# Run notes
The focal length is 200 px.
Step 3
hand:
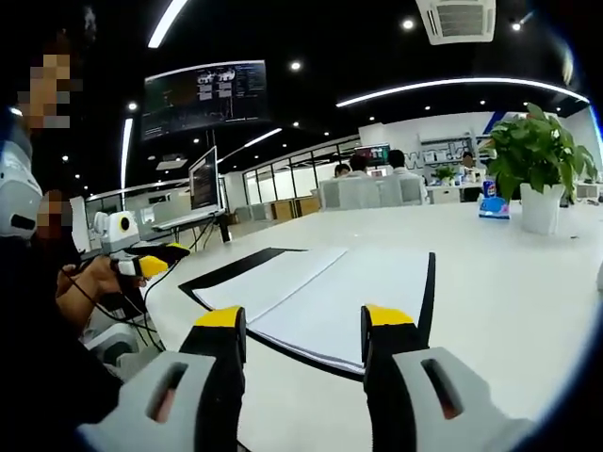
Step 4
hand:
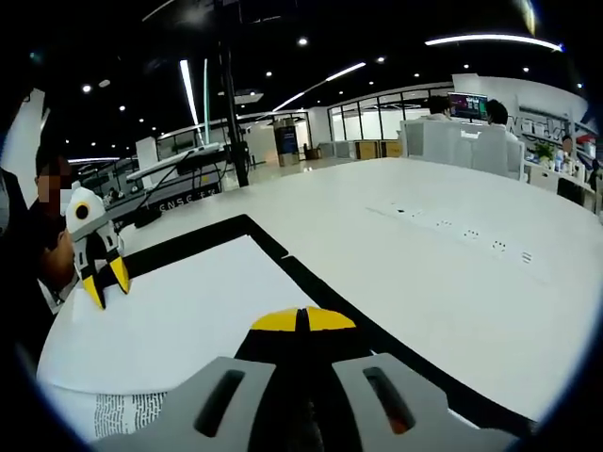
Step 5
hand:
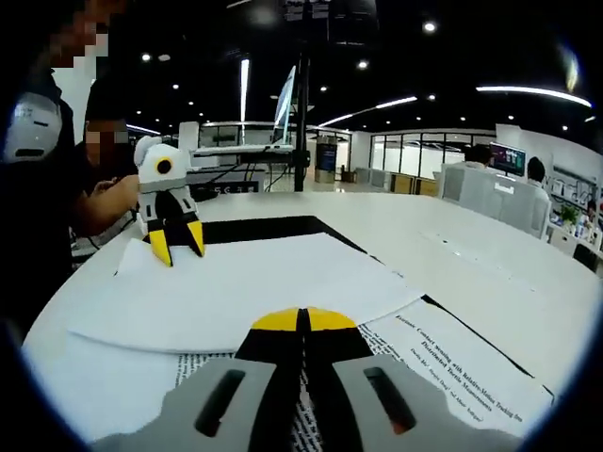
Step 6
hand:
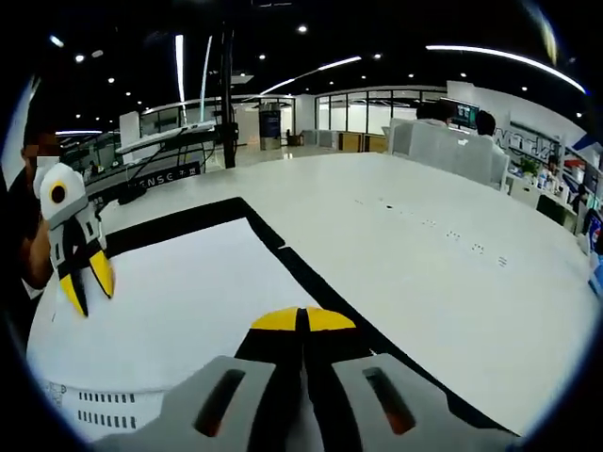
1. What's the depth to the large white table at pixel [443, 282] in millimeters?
142 millimetres
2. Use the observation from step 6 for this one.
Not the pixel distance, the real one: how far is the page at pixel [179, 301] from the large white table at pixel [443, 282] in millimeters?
228 millimetres
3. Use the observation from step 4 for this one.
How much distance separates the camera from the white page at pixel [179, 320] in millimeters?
125 millimetres
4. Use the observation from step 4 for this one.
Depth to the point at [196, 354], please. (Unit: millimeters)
95 millimetres
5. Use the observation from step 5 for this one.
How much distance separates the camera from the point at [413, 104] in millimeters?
3620 millimetres
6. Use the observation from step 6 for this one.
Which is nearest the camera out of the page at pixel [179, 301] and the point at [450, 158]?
the page at pixel [179, 301]
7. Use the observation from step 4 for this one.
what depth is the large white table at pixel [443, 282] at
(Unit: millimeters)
126 millimetres
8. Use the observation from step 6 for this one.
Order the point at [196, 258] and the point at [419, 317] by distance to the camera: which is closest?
the point at [419, 317]
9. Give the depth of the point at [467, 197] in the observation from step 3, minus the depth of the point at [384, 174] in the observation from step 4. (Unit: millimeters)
1703 millimetres
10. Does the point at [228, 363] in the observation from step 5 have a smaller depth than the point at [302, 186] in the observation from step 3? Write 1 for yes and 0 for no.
1
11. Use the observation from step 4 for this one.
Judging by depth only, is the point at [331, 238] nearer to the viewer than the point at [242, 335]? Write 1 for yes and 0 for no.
0
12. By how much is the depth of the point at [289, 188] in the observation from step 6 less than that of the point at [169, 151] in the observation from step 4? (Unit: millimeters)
4436 millimetres
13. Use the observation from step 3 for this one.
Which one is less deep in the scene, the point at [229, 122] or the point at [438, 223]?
the point at [438, 223]
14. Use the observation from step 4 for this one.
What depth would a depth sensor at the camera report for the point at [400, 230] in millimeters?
220 millimetres
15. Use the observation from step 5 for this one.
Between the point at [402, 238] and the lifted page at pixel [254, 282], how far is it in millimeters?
255 millimetres
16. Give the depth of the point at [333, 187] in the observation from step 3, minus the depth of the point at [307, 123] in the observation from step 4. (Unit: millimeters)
-3495 millimetres
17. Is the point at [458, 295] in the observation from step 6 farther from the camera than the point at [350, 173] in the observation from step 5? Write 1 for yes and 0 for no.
0
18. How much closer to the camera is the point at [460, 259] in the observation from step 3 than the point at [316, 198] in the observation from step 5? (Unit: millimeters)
330 millimetres
